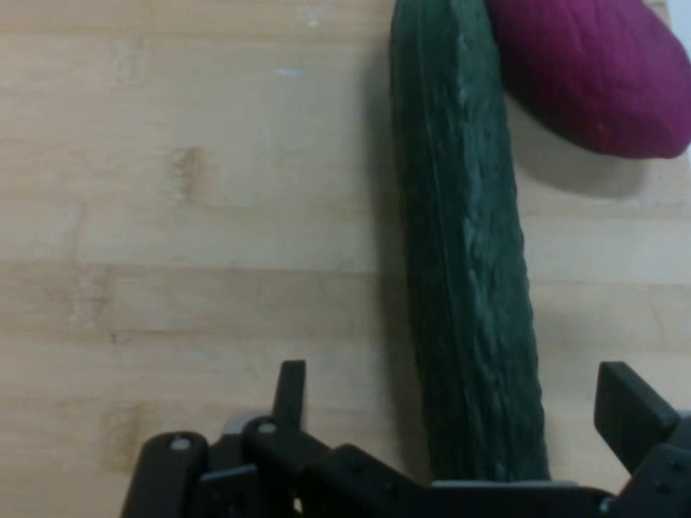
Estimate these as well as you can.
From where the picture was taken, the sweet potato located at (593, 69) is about 21.7 centimeters away.
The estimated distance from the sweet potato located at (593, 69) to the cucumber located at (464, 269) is 8.3 centimeters.
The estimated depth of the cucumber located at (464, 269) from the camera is 19.6 centimeters.
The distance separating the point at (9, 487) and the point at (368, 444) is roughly 11.9 centimeters.
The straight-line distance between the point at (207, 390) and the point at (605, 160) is 16.7 centimeters.
